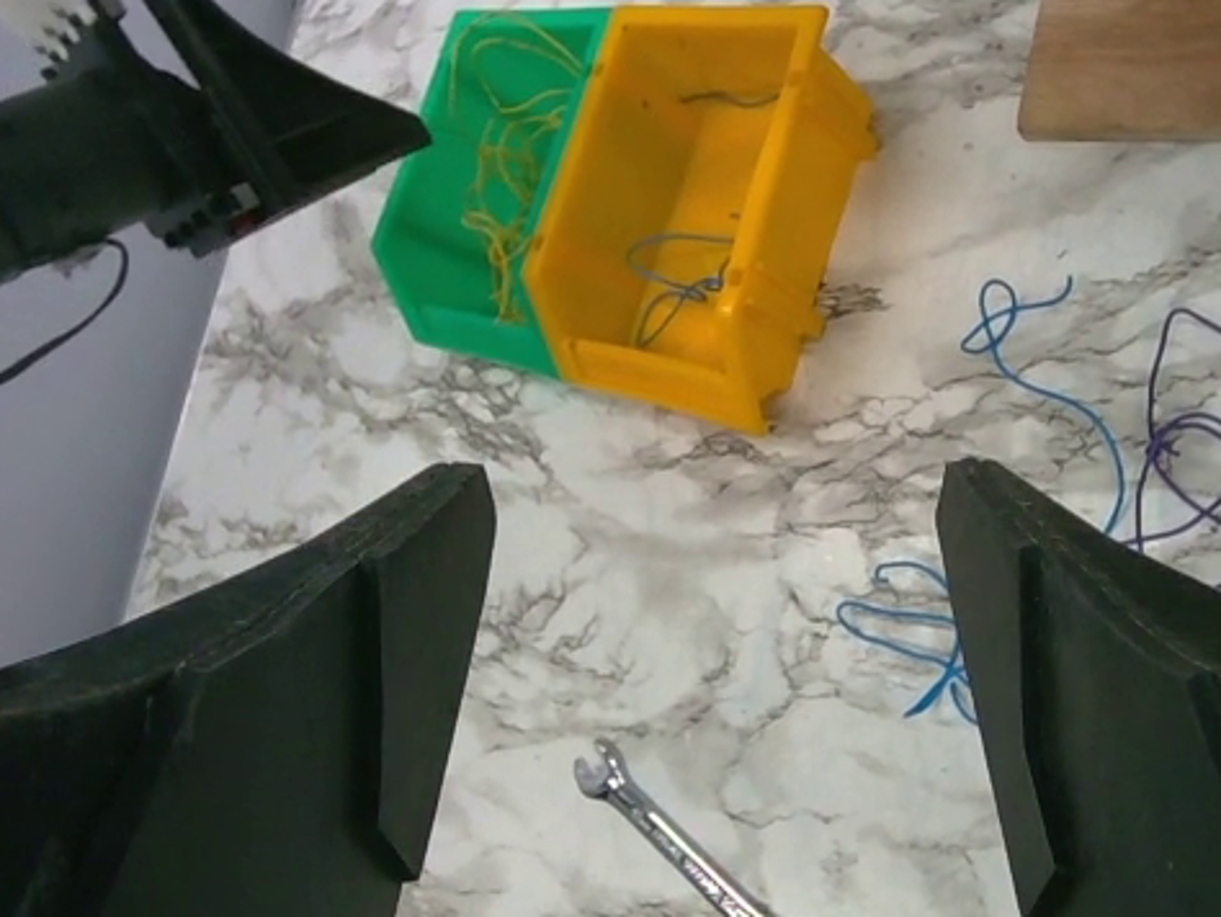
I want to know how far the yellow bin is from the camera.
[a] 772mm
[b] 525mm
b
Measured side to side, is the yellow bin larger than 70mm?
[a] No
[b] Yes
b
